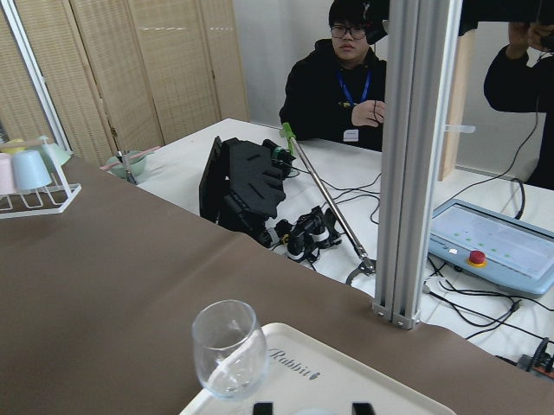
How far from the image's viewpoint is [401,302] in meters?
0.585

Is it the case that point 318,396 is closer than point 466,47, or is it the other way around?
point 318,396

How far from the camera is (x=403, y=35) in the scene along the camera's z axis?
40.9 cm

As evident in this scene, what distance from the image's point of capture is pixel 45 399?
566 millimetres

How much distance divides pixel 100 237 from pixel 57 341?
0.293 m

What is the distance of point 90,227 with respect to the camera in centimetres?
94.1

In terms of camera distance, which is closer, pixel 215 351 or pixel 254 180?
pixel 215 351

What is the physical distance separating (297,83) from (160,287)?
1111mm

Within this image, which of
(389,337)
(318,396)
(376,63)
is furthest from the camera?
(376,63)

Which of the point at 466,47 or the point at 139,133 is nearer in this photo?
the point at 466,47

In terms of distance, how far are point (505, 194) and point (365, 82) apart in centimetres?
74.1

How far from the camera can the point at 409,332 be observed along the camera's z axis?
0.594 meters

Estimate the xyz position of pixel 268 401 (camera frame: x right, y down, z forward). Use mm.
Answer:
(-12, 259, 529)

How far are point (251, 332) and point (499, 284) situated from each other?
22.87 inches

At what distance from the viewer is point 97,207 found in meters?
1.018

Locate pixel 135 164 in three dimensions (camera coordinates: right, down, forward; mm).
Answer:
(-479, -140, 1345)

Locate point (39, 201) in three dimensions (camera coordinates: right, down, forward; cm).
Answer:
(-63.4, -1.4, 106.3)

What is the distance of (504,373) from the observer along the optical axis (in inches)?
20.67

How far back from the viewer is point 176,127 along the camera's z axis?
2.303 metres

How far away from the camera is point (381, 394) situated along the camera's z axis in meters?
0.520

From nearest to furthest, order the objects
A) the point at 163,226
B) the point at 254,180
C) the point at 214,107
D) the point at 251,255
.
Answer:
1. the point at 251,255
2. the point at 163,226
3. the point at 254,180
4. the point at 214,107

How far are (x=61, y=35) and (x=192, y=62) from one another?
78.6 cm

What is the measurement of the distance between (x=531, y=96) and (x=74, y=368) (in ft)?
4.569
